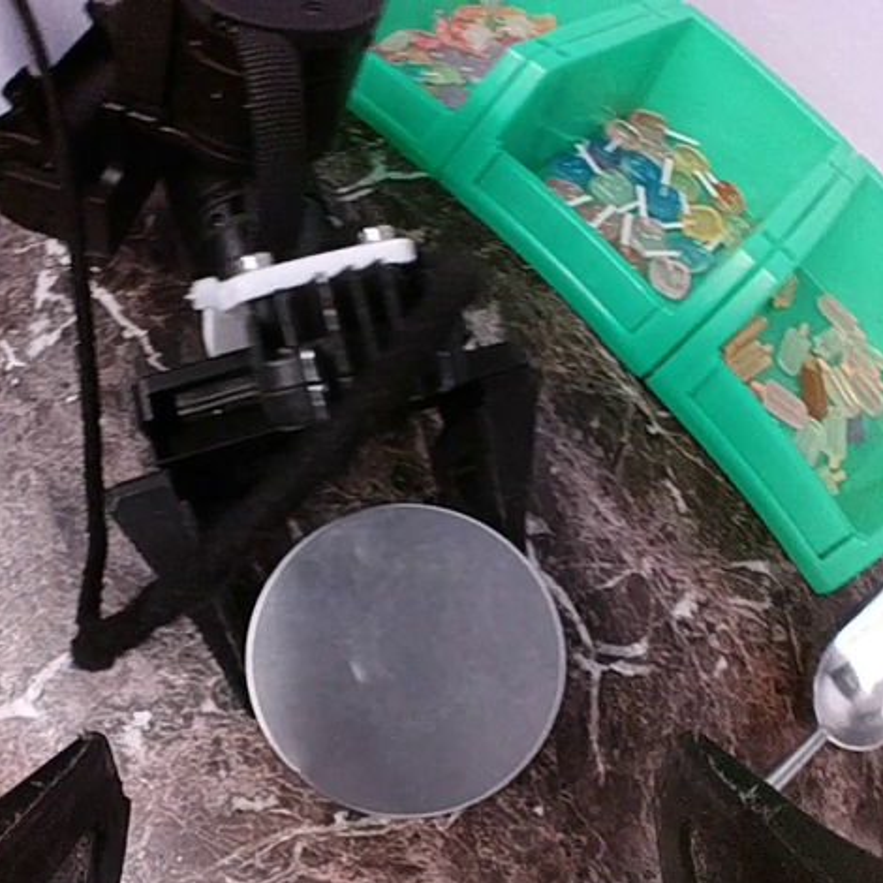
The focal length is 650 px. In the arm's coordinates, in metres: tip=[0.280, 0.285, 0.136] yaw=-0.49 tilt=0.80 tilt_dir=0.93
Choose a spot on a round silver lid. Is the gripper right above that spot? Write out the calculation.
Round silver lid: at (408, 666)
Going straight down, the gripper lands at: (355, 741)
Offset right in the image: about 0.013 m
Offset up in the image: about 0.020 m
Image right, in the arm's axes = (cos(yaw), sin(yaw)) = (cos(-0.49), sin(-0.49)) = (0.882, -0.471)
Image up, in the arm's axes = (-sin(yaw), cos(yaw)) = (0.471, 0.882)
Move = offset right * image right + offset up * image up = 0.013 * (0.882, -0.471) + 0.020 * (0.471, 0.882) = (0.021, 0.012) m
New position = tip + move = (0.280, 0.285) + (0.021, 0.012) = (0.301, 0.297) m
Distance to move = sqrt(0.021^2 + 0.012^2) = 0.024 m
Lined up (within 0.02 m)? 0.024 >= 0.02, so no
